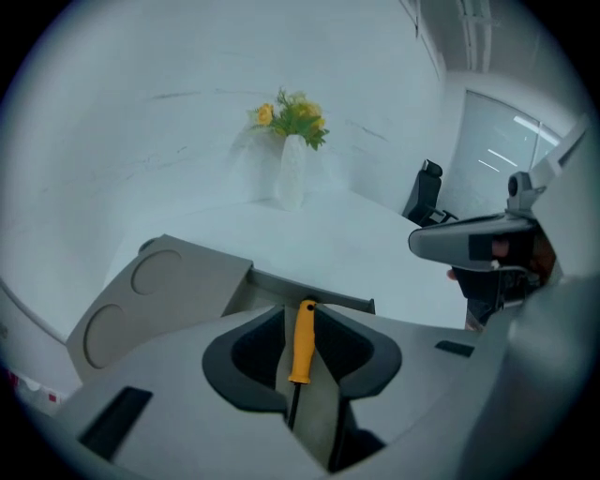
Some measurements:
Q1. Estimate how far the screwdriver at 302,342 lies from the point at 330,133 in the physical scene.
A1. roughly 60.8 centimetres

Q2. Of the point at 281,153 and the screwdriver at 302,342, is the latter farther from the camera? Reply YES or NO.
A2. NO

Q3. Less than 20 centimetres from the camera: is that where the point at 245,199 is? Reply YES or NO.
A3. NO

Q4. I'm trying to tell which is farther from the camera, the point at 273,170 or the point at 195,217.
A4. the point at 273,170

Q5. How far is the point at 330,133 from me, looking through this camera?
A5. roughly 45.1 centimetres

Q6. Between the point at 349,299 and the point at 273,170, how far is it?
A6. roughly 41.7 centimetres

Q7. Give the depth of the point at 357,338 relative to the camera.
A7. roughly 5.5 centimetres

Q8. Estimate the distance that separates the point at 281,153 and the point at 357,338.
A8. roughly 47.4 centimetres

